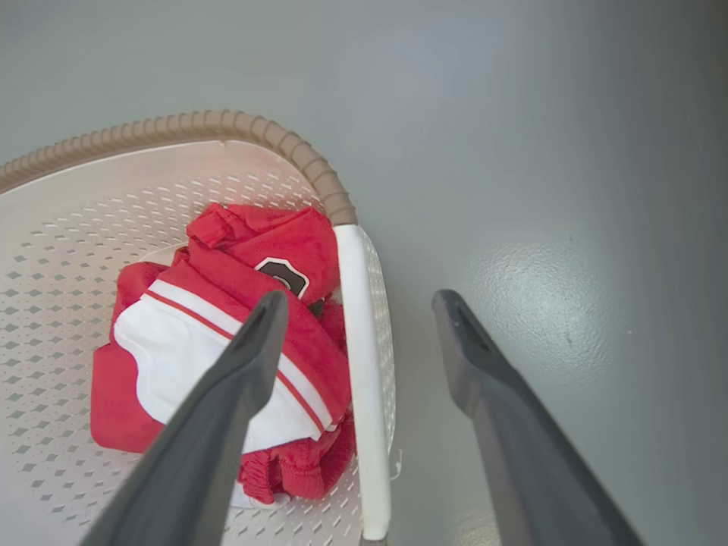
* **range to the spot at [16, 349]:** 0.23 metres.
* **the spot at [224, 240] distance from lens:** 0.22 metres.
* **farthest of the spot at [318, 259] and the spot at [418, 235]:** The spot at [418, 235].
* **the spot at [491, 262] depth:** 0.24 metres.
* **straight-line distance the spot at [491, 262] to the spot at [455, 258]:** 0.02 metres.
